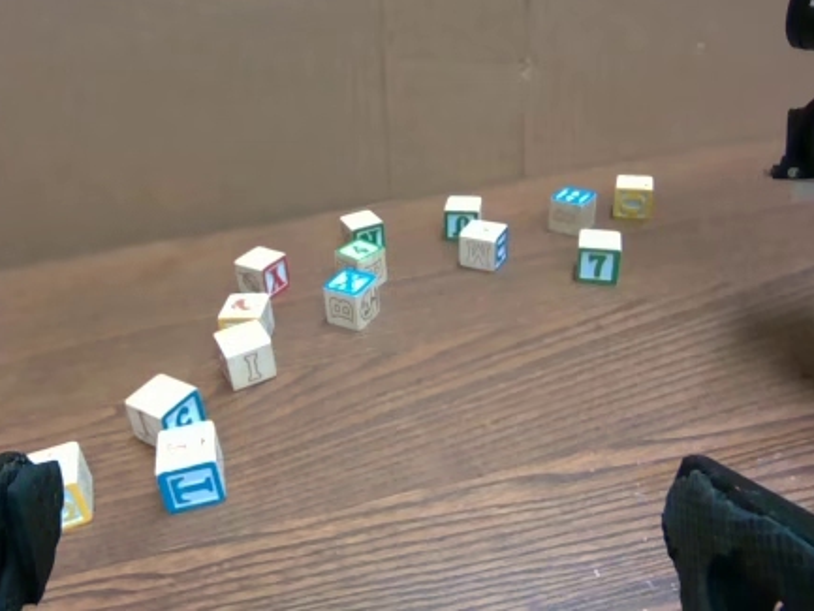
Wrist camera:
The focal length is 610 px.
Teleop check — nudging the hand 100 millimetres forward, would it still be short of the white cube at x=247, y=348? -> yes
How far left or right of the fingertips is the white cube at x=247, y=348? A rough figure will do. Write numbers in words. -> left by fifty-seven millimetres
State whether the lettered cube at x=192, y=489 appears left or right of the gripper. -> left
